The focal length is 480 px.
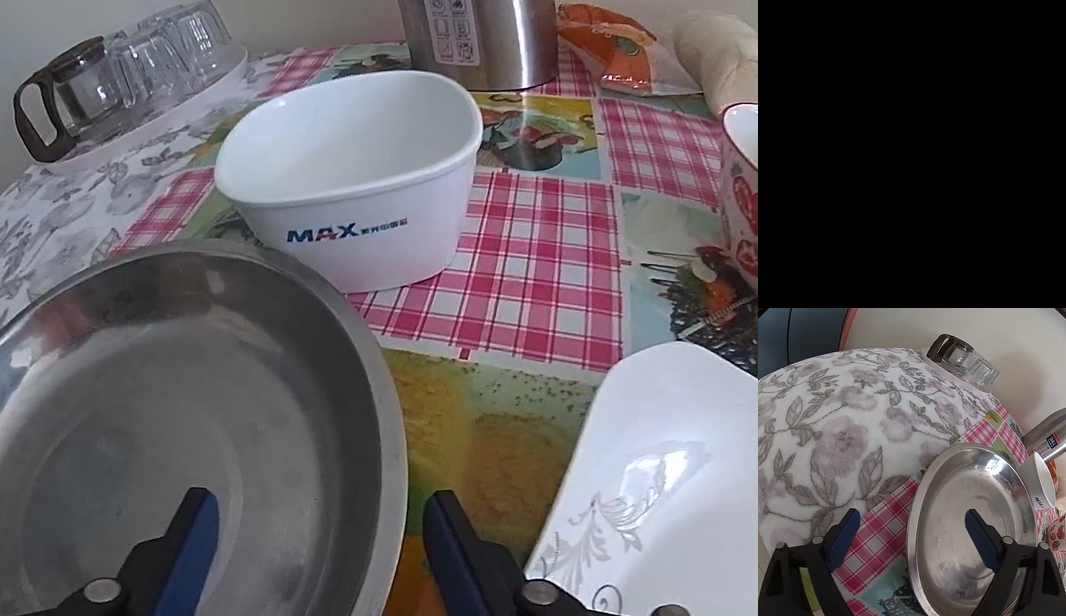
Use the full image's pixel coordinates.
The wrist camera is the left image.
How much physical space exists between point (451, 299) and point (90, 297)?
0.170 metres

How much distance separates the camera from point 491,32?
0.302 meters

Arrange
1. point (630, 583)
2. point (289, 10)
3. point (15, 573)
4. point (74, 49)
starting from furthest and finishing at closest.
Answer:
point (289, 10), point (74, 49), point (15, 573), point (630, 583)

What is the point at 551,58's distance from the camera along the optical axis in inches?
13.04

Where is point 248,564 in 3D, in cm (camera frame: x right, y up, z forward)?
(-4.1, -8.2, 13.4)

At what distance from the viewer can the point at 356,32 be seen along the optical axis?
0.483m

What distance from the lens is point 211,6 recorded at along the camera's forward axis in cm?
42.9

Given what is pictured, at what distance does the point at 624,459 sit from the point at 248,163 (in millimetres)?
187

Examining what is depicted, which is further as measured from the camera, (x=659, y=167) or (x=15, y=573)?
(x=659, y=167)

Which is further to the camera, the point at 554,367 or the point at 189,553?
the point at 554,367

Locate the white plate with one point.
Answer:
(721, 525)

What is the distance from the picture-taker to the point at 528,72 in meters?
0.327

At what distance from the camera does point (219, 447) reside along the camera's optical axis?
16.5cm

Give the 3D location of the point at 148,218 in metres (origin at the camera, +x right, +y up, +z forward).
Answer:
(-0.152, 0.064, 0.293)

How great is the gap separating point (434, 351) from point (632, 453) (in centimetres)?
8.5

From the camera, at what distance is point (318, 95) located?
0.227 m

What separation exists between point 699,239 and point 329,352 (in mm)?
190

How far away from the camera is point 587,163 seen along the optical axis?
25.1 cm
